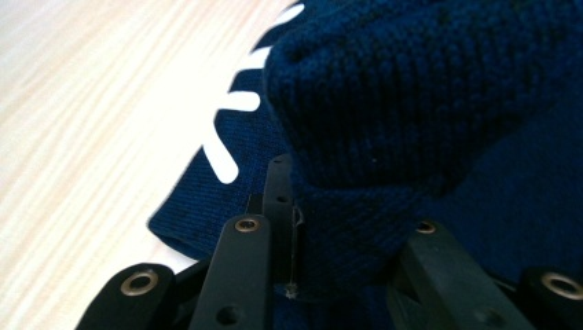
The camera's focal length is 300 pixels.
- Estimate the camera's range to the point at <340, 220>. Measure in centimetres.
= 6.8
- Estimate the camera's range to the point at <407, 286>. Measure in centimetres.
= 6.9
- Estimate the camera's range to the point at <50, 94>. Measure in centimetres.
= 21.9
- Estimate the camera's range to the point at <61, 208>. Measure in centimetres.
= 16.9
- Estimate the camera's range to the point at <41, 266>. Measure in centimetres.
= 15.3
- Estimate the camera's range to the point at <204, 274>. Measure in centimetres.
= 7.1
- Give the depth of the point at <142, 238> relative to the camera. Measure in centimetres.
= 15.1
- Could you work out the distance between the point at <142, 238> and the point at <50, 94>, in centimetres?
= 15.3
